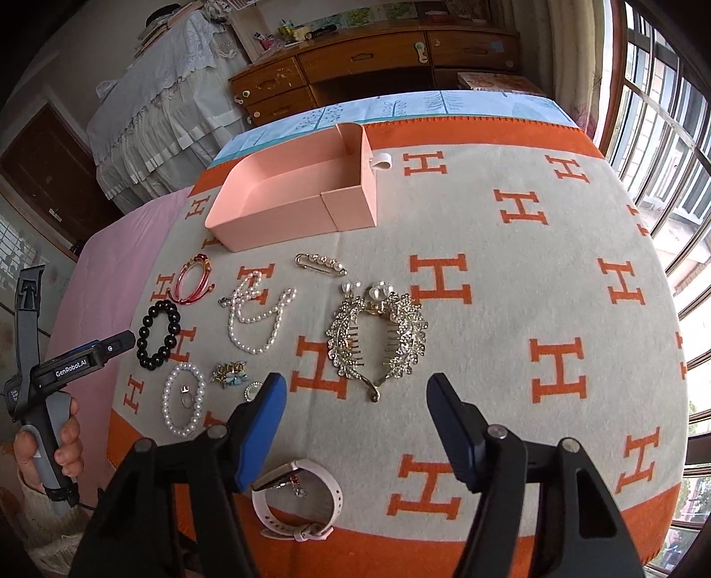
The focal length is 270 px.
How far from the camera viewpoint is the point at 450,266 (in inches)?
7.93

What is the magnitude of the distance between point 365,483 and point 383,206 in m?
0.23

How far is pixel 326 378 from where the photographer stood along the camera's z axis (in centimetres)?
19.1

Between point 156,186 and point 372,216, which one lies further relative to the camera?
point 156,186

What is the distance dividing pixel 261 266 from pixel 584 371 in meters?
0.29

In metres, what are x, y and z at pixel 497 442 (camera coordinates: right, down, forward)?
(0.042, 0.040, 0.066)

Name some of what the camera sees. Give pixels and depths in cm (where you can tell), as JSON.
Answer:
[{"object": "wooden dresser", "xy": [365, 66]}, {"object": "orange-and-cream H-pattern blanket", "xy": [510, 311], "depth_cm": 17.3}, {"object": "white watch", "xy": [297, 507], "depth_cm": 15.3}, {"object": "rhinestone hair comb", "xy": [378, 337], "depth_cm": 19.3}, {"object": "pearl necklace", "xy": [255, 318]}, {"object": "pearl bracelet", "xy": [184, 398]}]

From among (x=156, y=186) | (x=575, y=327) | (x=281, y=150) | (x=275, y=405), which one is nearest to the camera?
(x=275, y=405)

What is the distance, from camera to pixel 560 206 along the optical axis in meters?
0.19

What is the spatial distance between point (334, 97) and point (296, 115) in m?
0.81

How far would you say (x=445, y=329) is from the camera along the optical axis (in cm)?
18.2

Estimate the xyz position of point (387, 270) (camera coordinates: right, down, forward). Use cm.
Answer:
(2.5, -2.9, 21.5)

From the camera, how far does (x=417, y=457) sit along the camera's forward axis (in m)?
0.15

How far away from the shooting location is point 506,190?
0.715 ft

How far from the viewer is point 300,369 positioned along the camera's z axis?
0.20 metres

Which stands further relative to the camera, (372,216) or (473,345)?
(372,216)

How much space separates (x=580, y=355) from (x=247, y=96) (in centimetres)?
136.5

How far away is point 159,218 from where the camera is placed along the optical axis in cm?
68.0
